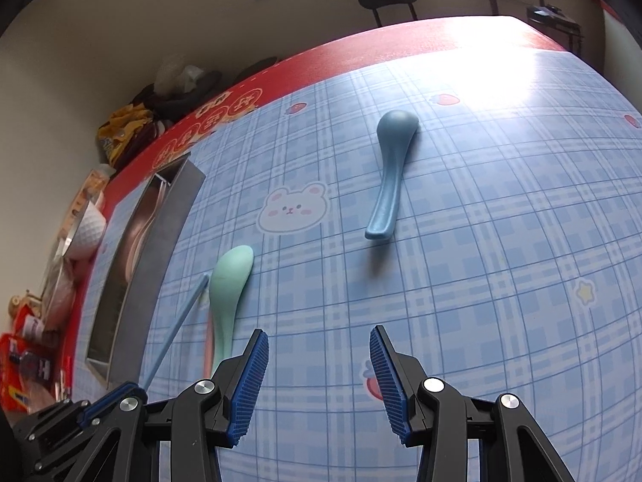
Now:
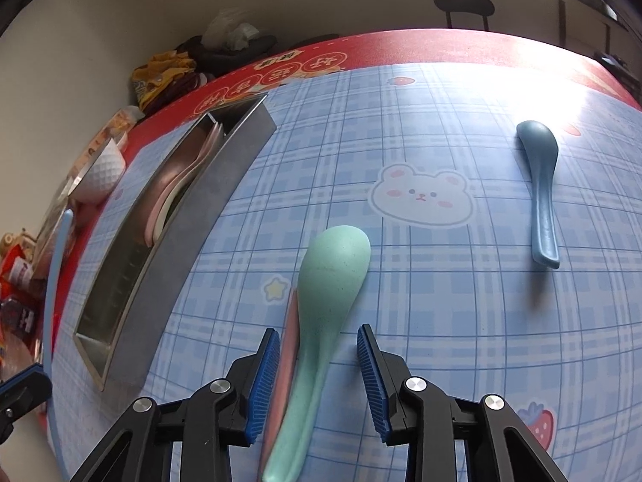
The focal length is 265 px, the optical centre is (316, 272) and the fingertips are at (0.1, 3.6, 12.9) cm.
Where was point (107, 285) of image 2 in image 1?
[106, 322]
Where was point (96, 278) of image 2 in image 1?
[95, 318]
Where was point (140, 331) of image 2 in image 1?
[128, 347]
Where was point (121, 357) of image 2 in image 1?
[117, 364]
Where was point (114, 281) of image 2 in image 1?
[109, 317]
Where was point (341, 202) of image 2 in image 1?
[240, 229]
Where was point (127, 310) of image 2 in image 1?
[116, 334]
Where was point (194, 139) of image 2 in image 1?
[149, 197]
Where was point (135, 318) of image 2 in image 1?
[123, 339]
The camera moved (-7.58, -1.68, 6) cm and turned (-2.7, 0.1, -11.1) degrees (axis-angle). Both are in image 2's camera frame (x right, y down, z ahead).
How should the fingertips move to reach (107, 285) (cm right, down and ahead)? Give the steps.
Match in image 1: (106, 322)
Lens distortion: too large to triangulate
Estimated depth ≈ 19.2 cm
Right of the camera ≈ -19.7 cm
Down from the camera ≈ 1.2 cm
Offset = (right, down, depth) − fingertips = (-19.7, 1.2, 19.2) − (0.1, 3.6, 12.9) = (-19.8, -2.4, 6.3) cm
Would closing now pinch that exact spot? no
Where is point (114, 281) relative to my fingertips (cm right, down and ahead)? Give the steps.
Match in image 1: (109, 317)
Lens distortion: too large to triangulate
Estimated depth ≈ 19.7 cm
Right of the camera ≈ -19.2 cm
Down from the camera ≈ 0.8 cm
Offset = (right, down, depth) − fingertips = (-19.2, 0.8, 19.7) − (0.1, 3.6, 12.9) = (-19.3, -2.8, 6.8) cm
Would closing now pinch that exact spot? no
